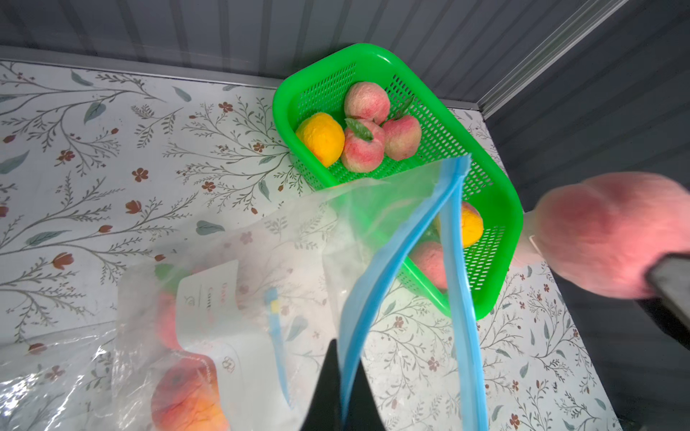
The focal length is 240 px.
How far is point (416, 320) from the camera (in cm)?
36.6
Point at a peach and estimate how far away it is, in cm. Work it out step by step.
Location: (367, 103)
Opposite edges: (345, 96), (389, 107)
Apparent size = √((389 − 345)² + (107 − 96)²) = 45 px
True size ≈ 7.2 cm
Depth = focal length × true size / apparent size = 240 × 7.2 / 45 = 38.4 cm
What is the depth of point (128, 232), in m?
0.269
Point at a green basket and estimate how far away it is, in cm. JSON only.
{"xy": [312, 92], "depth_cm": 33.1}
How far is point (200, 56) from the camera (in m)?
0.357
